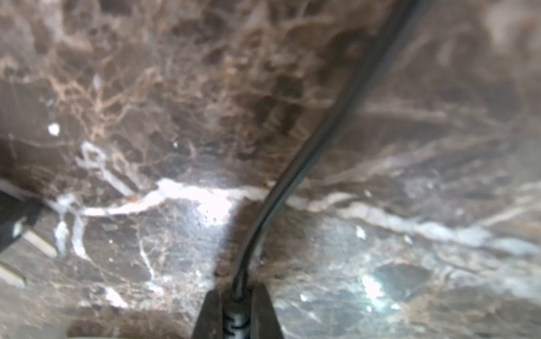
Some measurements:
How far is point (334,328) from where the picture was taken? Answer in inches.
Its depth is about 4.0 in.
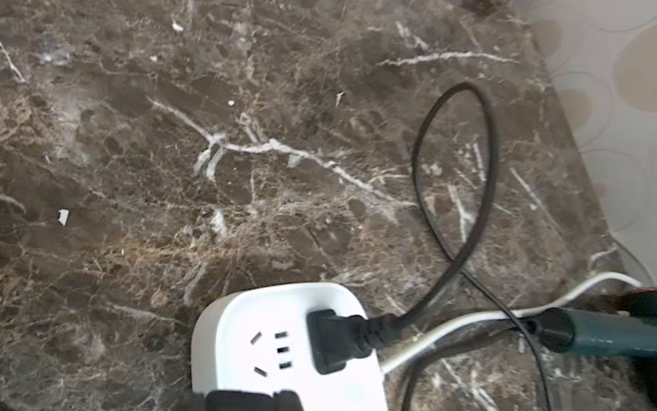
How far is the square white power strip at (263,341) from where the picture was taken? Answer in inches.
Its depth is about 8.0 in.
